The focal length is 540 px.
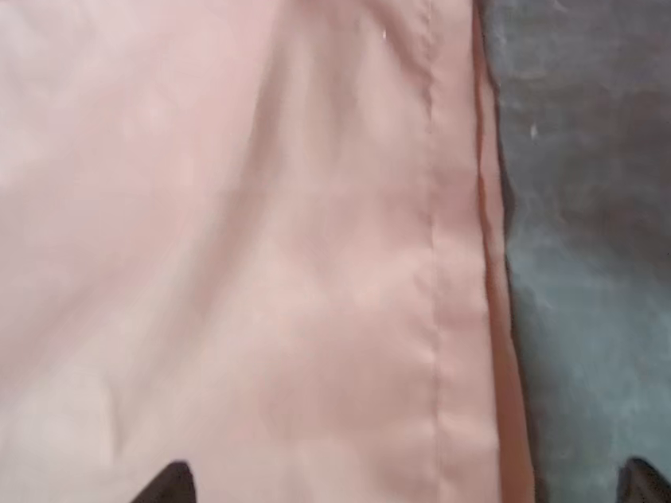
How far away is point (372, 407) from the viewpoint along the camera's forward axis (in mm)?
176

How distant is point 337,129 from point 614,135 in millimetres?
97

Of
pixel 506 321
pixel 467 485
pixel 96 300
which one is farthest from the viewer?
pixel 96 300

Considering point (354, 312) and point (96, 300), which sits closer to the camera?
point (354, 312)

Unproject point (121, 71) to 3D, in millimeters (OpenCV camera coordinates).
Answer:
(-74, -61, 194)

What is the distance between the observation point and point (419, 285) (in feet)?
0.587

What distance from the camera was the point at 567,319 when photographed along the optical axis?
0.179 m

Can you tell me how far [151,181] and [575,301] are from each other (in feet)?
0.489

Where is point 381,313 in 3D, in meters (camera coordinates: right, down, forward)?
(0.016, 0.018, 0.180)

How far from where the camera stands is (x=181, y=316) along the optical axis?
0.642 feet

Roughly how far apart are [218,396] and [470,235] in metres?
0.099

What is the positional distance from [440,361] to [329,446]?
0.145 ft

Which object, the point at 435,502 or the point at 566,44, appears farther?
the point at 566,44

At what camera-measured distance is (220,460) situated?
0.619 ft

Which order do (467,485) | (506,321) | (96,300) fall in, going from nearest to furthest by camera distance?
(467,485), (506,321), (96,300)

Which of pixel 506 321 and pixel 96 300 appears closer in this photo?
pixel 506 321

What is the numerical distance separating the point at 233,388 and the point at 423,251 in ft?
0.251

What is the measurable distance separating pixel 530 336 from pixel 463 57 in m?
0.094

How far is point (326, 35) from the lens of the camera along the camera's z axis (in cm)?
18.3

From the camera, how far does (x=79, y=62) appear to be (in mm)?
199

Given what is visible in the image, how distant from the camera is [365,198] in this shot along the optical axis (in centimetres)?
18.1

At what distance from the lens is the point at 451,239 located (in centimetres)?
18.2

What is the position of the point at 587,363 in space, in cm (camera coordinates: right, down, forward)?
(8.5, 3.5, 17.6)
